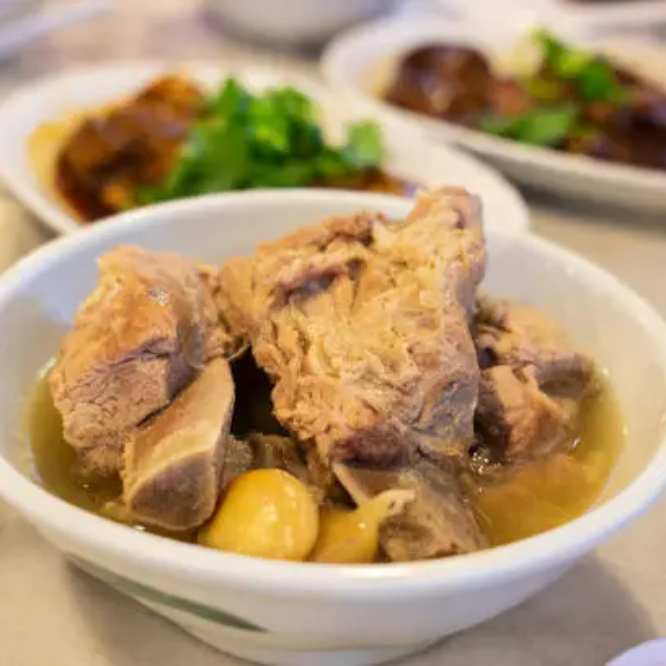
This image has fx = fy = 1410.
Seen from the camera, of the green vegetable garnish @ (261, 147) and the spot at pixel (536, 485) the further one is the green vegetable garnish @ (261, 147).
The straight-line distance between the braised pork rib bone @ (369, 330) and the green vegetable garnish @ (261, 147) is 0.194 meters.
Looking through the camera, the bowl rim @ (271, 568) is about 0.267 meters away.
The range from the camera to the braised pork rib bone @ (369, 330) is 0.311 meters.
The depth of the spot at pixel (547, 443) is 0.332 meters.
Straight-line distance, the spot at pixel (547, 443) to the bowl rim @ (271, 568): 0.092 meters.
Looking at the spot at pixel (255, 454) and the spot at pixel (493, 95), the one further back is the spot at pixel (493, 95).
